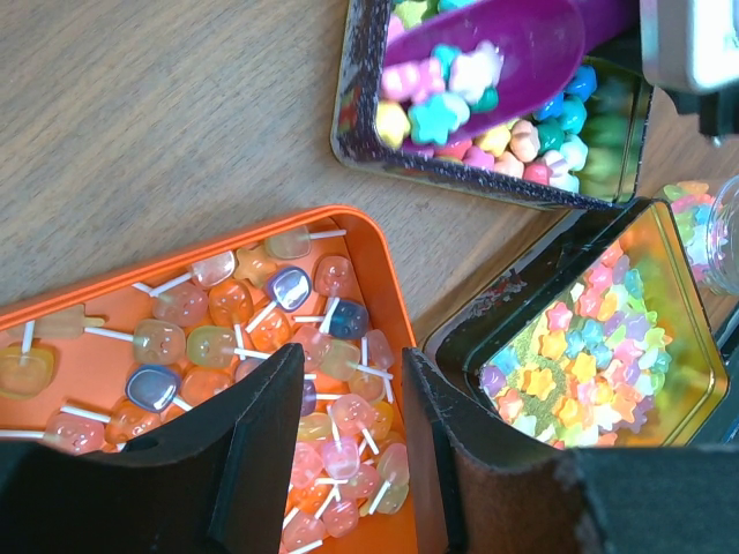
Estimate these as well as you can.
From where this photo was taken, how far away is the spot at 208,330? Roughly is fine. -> Approx. 215 millimeters.
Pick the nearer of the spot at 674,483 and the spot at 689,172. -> The spot at 674,483.
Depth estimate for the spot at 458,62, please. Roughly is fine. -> Approx. 221 millimeters.
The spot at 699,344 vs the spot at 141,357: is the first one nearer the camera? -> No.
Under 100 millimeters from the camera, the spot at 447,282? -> No.
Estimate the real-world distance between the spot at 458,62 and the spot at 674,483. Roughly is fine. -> Approx. 226 millimeters.
